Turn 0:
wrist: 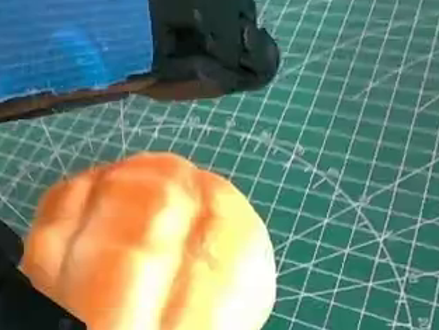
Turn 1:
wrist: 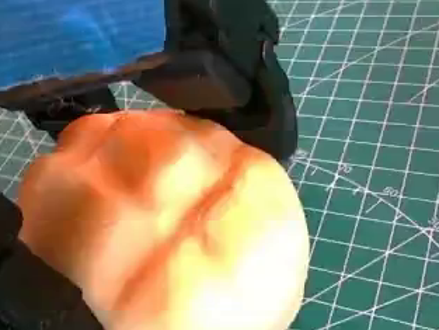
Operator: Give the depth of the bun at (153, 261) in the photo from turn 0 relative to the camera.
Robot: The camera is 147 mm from the bun at (153, 261) in the photo from turn 0.
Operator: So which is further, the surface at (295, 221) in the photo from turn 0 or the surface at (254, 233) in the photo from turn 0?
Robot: That would be the surface at (295, 221) in the photo from turn 0.
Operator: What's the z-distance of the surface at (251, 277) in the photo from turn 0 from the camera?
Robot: About 156 mm.
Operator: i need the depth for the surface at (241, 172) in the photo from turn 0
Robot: Roughly 215 mm from the viewpoint.
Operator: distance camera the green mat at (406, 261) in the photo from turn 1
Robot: Estimated at 149 mm.
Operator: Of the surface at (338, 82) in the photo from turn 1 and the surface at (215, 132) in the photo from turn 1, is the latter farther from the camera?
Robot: No
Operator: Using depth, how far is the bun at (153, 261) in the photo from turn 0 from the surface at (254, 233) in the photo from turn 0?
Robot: They're about 33 mm apart.
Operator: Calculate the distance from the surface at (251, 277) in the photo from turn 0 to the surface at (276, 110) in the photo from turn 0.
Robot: Straight line: 94 mm.
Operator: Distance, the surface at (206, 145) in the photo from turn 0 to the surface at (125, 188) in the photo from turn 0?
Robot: Just about 71 mm.
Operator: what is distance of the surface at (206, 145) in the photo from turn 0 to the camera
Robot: About 225 mm from the camera.
